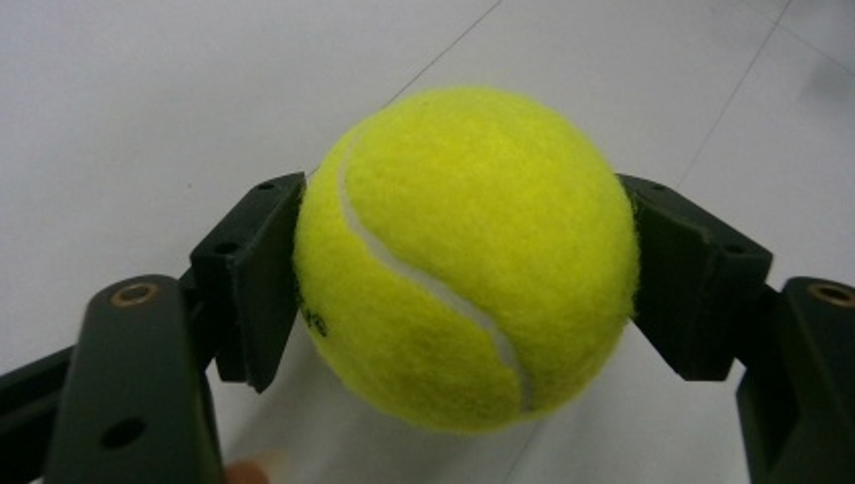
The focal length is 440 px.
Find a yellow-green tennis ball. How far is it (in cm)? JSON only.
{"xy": [466, 249], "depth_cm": 5.4}
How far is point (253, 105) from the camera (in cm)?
13.0
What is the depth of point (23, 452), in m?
0.061
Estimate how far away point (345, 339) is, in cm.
6.3
